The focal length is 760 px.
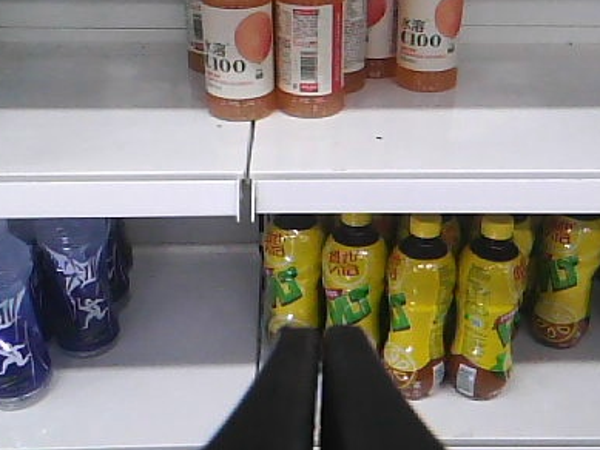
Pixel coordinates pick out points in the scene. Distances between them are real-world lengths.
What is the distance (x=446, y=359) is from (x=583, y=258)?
18.0 centimetres

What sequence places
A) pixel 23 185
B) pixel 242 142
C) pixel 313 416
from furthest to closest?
pixel 242 142 → pixel 23 185 → pixel 313 416

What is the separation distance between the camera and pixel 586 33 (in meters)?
0.886

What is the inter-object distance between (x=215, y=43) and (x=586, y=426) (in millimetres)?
519

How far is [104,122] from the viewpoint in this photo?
0.692 metres

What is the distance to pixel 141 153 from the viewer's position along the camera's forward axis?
25.10 inches

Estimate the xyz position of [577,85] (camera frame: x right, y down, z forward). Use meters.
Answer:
(0.283, -0.142, 0.770)

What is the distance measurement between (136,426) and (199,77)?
14.13 inches

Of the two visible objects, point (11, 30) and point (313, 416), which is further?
point (11, 30)

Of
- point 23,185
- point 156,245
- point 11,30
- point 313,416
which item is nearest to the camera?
point 313,416

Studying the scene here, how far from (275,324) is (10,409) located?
0.921 ft

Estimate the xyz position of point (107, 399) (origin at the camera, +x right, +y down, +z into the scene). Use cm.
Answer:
(-20.0, 18.2, 81.2)

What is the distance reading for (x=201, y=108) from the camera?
0.720 m

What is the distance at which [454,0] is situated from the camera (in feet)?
2.340

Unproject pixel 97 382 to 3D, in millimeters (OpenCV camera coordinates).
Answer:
(-215, 169, 834)

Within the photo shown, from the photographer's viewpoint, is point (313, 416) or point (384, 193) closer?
point (313, 416)

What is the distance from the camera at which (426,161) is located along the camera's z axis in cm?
62.4

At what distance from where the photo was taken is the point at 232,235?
3.435 ft

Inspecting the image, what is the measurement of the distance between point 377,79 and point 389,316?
0.250 metres

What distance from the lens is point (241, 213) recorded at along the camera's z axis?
604 mm

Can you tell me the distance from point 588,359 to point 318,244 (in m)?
0.336

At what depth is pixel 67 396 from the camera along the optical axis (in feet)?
2.675

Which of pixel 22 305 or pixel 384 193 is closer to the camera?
pixel 384 193
